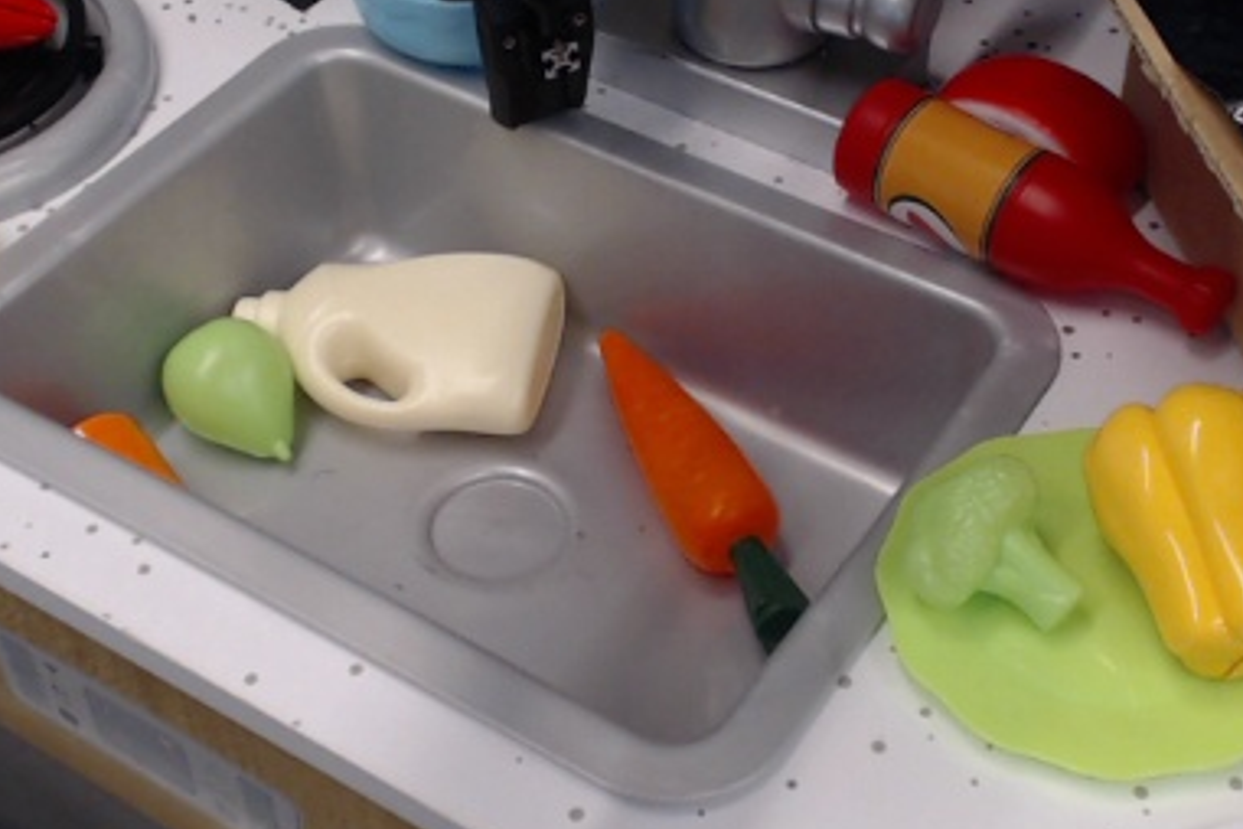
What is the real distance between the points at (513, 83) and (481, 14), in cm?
2.2
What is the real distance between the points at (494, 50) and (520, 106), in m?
0.03
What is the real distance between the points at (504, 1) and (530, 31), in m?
0.01
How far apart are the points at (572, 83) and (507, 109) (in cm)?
2.2
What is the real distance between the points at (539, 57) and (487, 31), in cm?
1.6
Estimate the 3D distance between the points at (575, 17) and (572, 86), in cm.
3.6
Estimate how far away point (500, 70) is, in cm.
52.8
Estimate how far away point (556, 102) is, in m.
0.56
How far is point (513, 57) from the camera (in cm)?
52.5
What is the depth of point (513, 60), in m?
0.53
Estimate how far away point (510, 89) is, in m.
0.54
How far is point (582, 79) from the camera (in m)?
0.55
